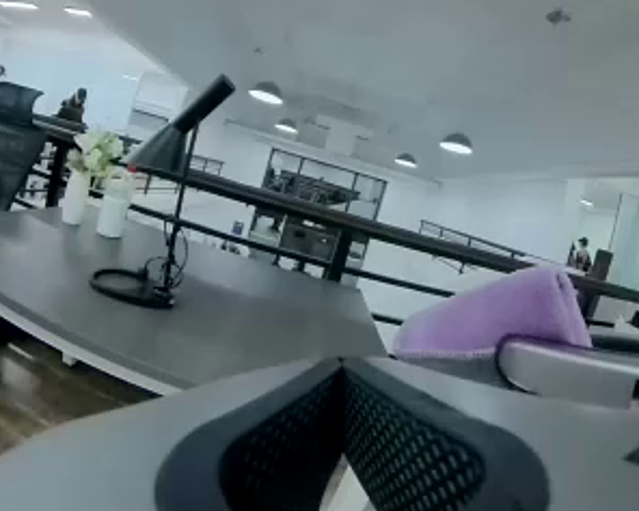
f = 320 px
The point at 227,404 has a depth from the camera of 87 mm.
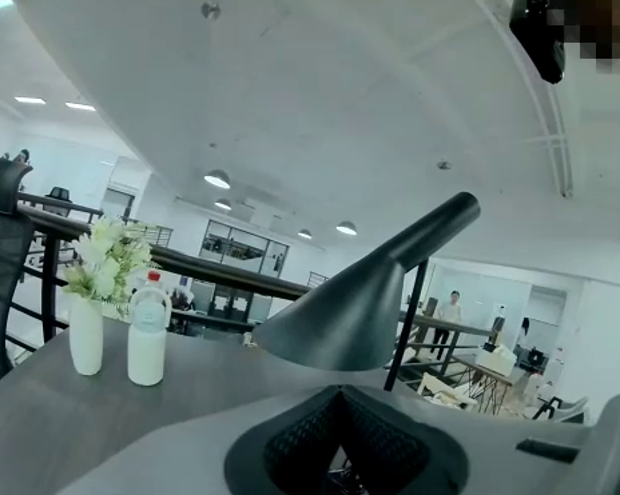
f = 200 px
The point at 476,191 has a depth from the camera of 2972 mm.
